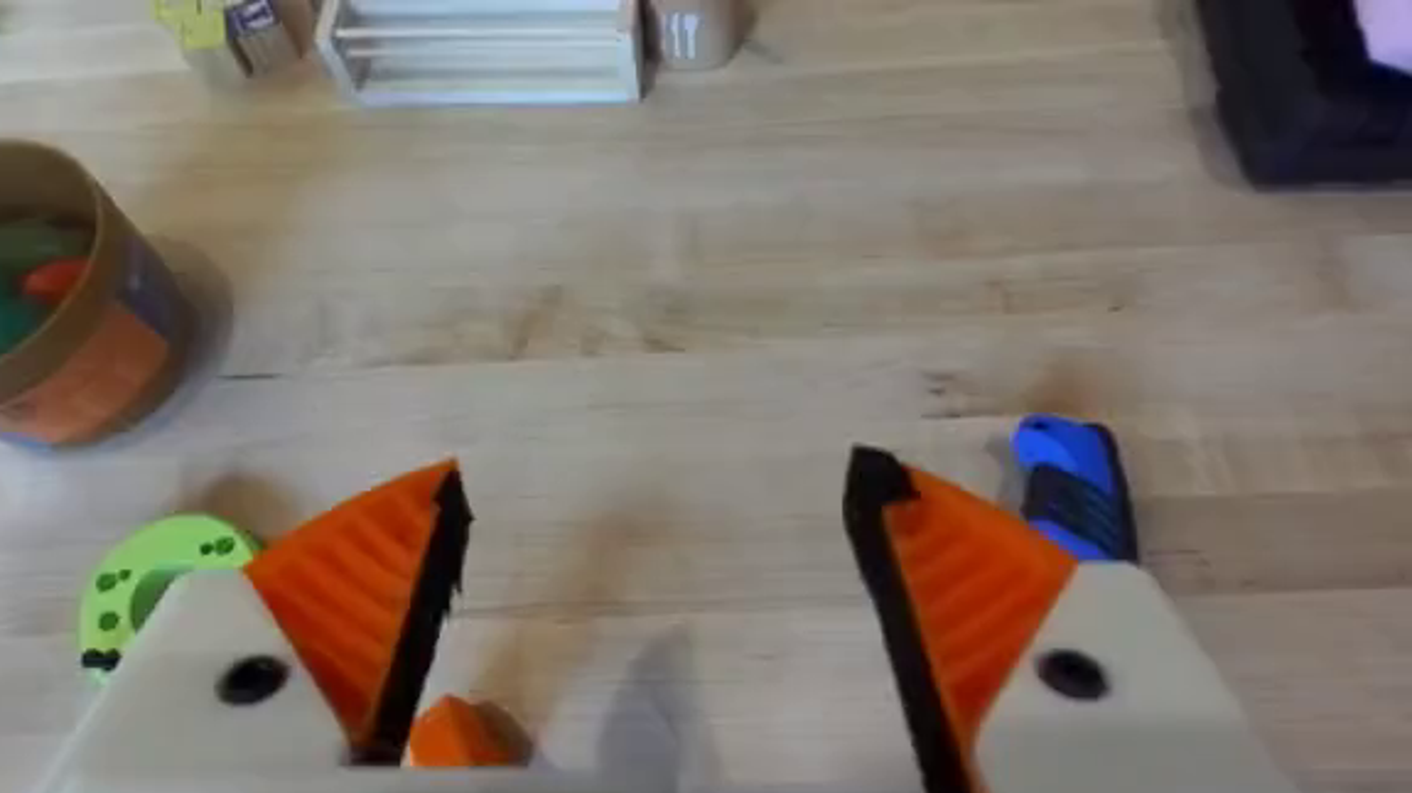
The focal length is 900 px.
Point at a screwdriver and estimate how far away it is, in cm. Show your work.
Position in the image: (1069, 482)
Edges: (1023, 497), (1126, 482)
Span in pixels = √((1126 − 1023)² + (497 − 482)²) = 104 px
True span ≈ 4.3 cm
Depth = focal length × true span / span in pixels = 900 × 4.3 / 104 = 37.2 cm
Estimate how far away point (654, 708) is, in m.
0.401
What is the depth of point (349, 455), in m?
0.452
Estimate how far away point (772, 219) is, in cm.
48.2
